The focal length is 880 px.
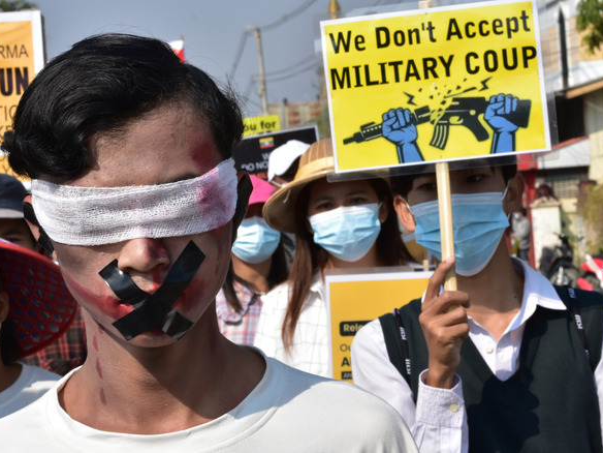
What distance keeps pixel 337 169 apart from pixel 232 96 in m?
1.00

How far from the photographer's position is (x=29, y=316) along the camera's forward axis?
3657 mm

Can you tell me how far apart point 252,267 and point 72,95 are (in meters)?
4.28

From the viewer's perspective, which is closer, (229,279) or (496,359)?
(496,359)

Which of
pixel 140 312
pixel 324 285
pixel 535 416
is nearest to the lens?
pixel 140 312

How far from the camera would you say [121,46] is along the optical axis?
1649 mm

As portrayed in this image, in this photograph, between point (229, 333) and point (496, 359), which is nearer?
point (496, 359)

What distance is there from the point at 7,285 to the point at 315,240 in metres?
1.58

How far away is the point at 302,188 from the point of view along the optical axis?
457 cm

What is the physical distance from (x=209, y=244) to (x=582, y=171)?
28119 mm

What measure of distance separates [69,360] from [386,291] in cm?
187

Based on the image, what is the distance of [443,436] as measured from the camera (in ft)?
8.09

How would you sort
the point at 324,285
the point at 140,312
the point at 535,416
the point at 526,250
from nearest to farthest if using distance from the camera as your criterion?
the point at 140,312, the point at 535,416, the point at 324,285, the point at 526,250

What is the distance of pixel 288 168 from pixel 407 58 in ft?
10.2

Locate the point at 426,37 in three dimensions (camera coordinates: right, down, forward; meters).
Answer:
(0.40, -0.59, 2.78)

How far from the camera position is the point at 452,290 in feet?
8.28

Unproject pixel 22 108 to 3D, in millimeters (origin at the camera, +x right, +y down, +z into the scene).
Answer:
(-520, -220, 1636)

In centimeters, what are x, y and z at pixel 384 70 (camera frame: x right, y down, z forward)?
(26, -49, 280)

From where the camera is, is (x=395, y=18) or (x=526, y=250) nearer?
(x=395, y=18)

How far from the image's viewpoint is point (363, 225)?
4.46 metres

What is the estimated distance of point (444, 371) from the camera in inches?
96.4

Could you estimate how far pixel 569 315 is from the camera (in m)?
2.74

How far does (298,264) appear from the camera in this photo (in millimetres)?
4695
